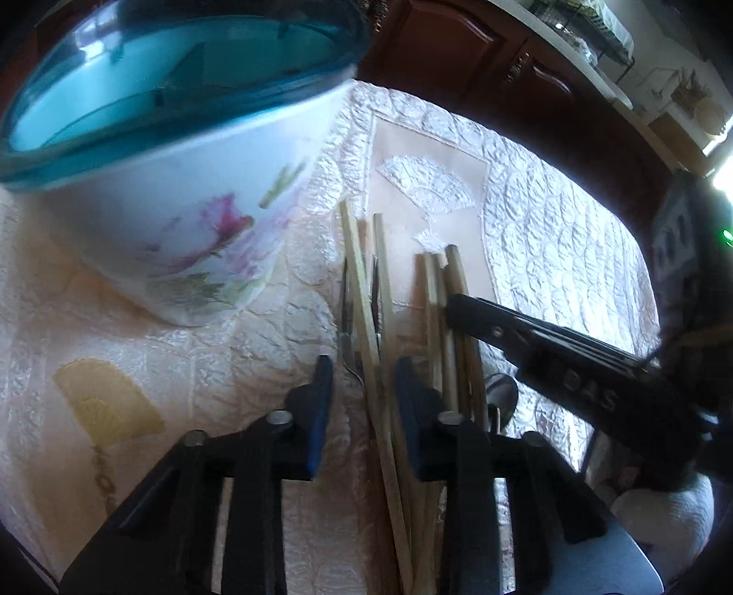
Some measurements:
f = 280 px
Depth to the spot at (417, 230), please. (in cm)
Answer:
Roughly 18.5cm
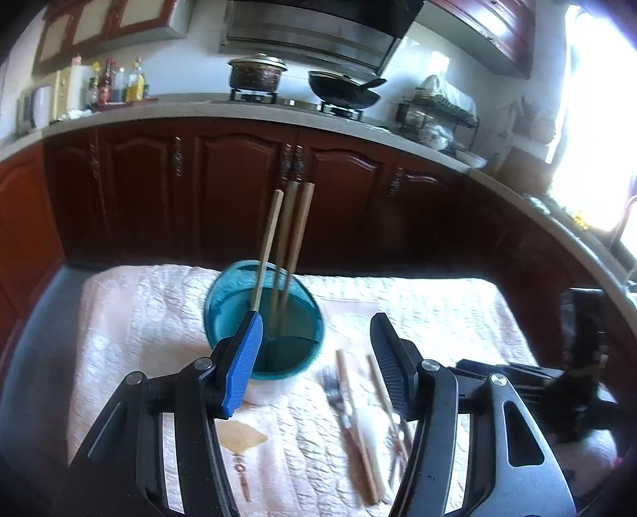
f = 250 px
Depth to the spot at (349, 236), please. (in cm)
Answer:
Roughly 107.7cm
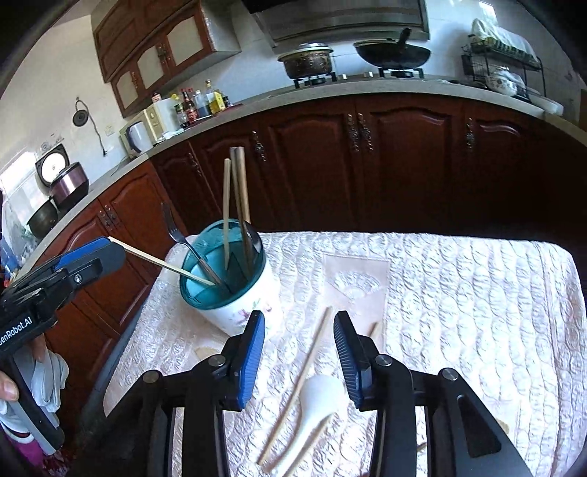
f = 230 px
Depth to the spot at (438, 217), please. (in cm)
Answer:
Roughly 83.3cm
